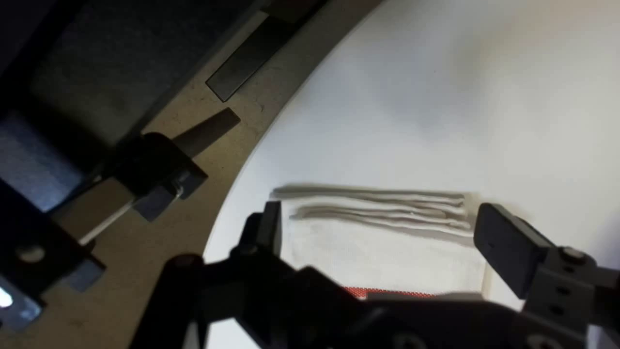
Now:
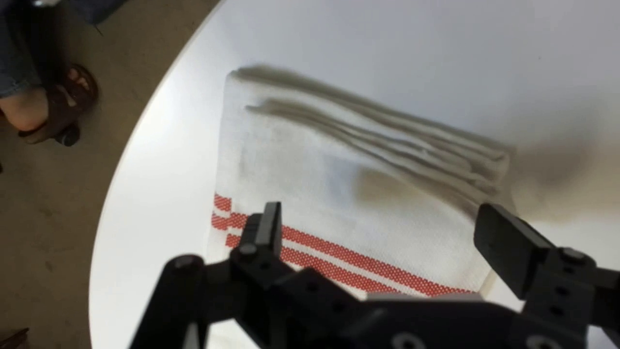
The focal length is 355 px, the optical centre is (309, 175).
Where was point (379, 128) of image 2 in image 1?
[378, 206]
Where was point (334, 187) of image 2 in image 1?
[359, 250]
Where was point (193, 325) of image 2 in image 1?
on the gripper
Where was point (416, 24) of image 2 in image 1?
[382, 141]
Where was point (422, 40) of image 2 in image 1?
[389, 149]
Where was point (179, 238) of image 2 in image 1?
hidden
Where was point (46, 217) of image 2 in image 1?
[80, 330]
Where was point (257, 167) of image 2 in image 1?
[303, 252]
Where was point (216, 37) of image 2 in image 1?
[257, 178]
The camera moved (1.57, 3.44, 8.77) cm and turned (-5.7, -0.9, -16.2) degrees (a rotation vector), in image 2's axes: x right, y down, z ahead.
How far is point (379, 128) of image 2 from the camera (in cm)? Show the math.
Same point in image 1: (378, 206)
Lens distortion: small
Without the rotation = (378, 206) rotated by (5.7, 0.9, 16.2) degrees = (377, 190)
Parallax in y = 190 - 128 = 62 px
Pixels from centre = 190 - 175 = 15 px
Depth = (focal length × move down - pixels from centre × move ahead) / parallax = (355 × 3.44 - 15 × 8.77) / 62 = (1221.2 - 131.55) / 62 = 1089.65 / 62 = 17.6 cm
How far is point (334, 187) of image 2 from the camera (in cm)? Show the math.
Same point in image 1: (359, 250)
Lens distortion: small
Without the rotation = (359, 250) rotated by (5.7, 0.9, 16.2) degrees = (346, 226)
Parallax in y = 226 - 187 = 39 px
Pixels from centre = 226 - 175 = 51 px
Depth = (focal length × move down - pixels from centre × move ahead) / parallax = (355 × 3.44 - 51 × 8.77) / 39 = (1221.2 - 447.27) / 39 = 773.93 / 39 = 19.8 cm
